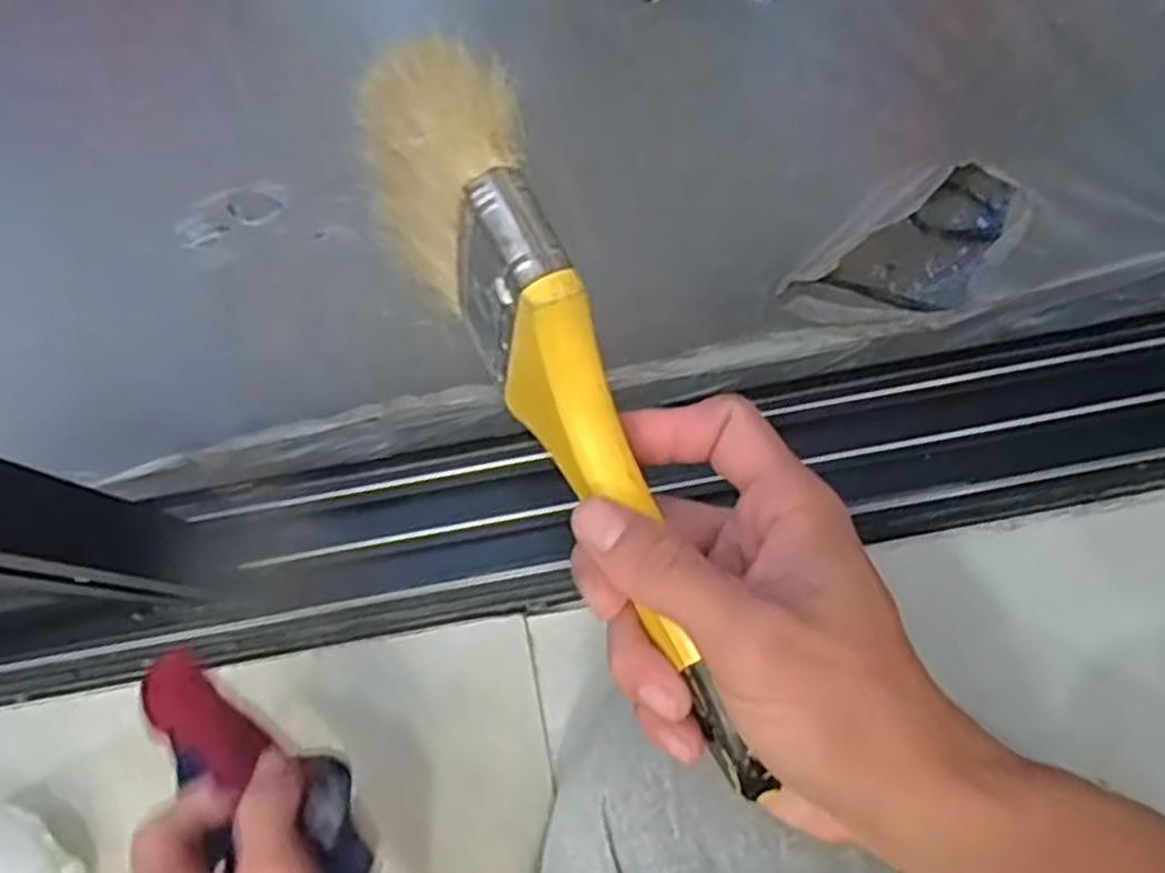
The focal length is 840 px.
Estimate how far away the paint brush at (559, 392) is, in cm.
24.4
